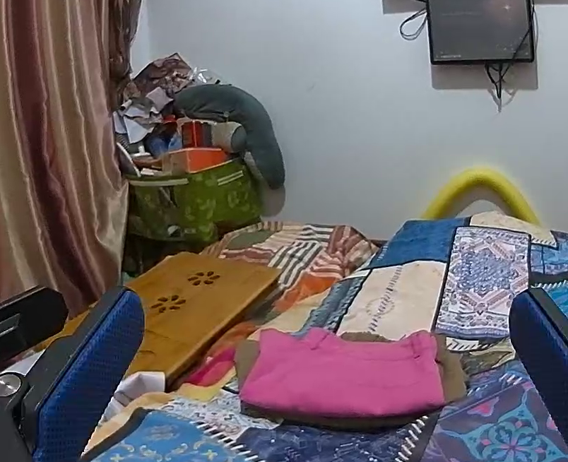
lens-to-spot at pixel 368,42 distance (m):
1.6
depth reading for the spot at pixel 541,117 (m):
1.4
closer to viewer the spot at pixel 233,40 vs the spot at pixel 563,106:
spot at pixel 563,106
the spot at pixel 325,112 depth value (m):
1.8
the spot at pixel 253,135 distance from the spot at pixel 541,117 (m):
1.2
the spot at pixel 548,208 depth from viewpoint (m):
1.5
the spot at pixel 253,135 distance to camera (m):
1.9
